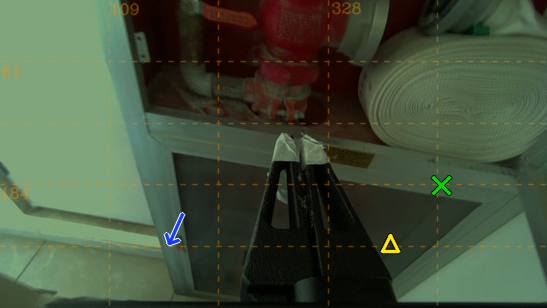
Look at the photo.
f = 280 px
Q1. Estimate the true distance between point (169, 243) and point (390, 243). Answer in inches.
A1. around 21.0 inches

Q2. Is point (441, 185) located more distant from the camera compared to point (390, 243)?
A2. no

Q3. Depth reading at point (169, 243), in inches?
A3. around 27.7 inches

